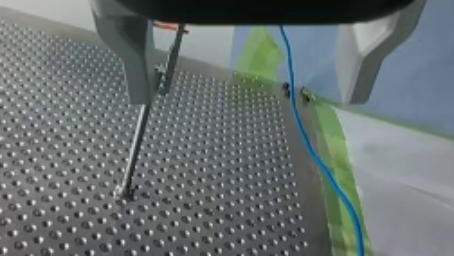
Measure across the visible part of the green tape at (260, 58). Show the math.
True span ~ 6.4 cm
Opposite edges: (244, 48), (281, 58)
Span in pixels = sqrt((281 - 244)**2 + (58 - 48)**2) = 38 px
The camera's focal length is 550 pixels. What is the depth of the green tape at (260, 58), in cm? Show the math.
Distance from the camera = focal length * true span / span in pixels = 550 * 6.4 / 38 = 92.6 cm
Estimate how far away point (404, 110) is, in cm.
100.6
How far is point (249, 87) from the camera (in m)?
0.827
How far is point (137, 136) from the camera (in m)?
0.478
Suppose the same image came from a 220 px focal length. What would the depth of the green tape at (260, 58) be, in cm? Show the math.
Distance from the camera = focal length * true span / span in pixels = 220 * 6.4 / 38 = 37.1 cm
